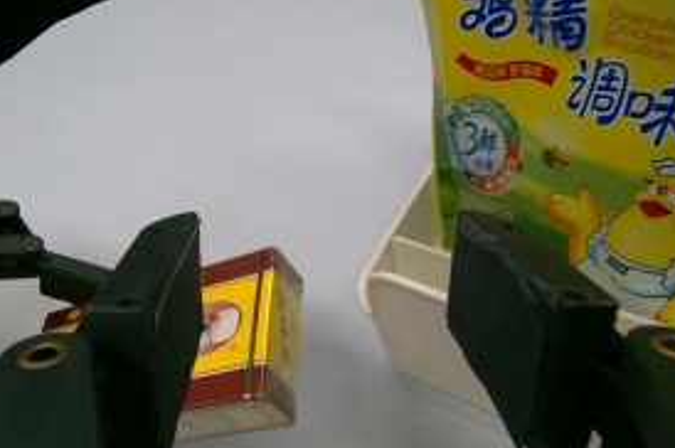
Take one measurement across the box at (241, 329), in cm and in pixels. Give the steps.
Real span ≈ 6.2 cm
Edges: (235, 430), (246, 253)
Span in pixels = √((246 - 235)² + (430 - 253)²) = 177 px
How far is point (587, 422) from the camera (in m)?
0.07
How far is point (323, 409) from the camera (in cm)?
24.9
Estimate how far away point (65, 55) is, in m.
0.58
